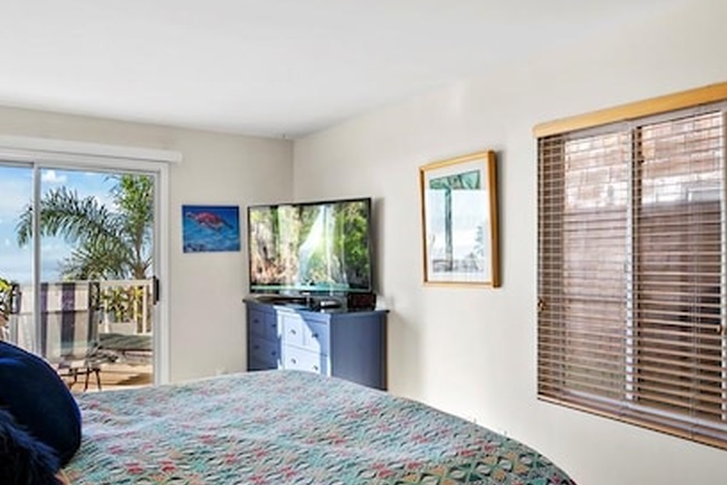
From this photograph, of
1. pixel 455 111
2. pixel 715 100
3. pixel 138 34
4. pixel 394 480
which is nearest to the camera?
pixel 394 480

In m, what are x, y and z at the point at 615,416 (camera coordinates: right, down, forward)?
(1.21, 0.84, 2.68)

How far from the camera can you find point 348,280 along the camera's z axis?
4347mm

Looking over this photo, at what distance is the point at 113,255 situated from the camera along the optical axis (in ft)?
15.5

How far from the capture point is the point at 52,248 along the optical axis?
447 cm

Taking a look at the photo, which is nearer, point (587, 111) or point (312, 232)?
point (587, 111)

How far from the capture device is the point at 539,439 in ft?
10.00

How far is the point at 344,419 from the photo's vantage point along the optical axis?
2058mm

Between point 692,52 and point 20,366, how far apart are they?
278 centimetres

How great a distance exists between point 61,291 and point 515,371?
11.3 ft

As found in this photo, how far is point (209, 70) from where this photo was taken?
3412mm

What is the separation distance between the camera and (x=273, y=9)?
2.57 m

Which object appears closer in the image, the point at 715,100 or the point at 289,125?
the point at 715,100

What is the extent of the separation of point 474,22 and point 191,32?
4.45 feet

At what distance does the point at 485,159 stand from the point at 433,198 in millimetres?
547

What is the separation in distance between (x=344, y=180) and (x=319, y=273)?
2.65 ft

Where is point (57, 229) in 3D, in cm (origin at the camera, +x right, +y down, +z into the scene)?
(-234, -10, 450)

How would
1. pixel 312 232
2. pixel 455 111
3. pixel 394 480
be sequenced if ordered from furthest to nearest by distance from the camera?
pixel 312 232 → pixel 455 111 → pixel 394 480

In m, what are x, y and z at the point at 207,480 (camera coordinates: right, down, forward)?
(-0.42, 0.65, 1.55)

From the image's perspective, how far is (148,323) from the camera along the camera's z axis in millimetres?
4816

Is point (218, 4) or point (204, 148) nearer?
point (218, 4)

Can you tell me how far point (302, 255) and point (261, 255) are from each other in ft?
1.74

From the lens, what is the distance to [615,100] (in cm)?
273
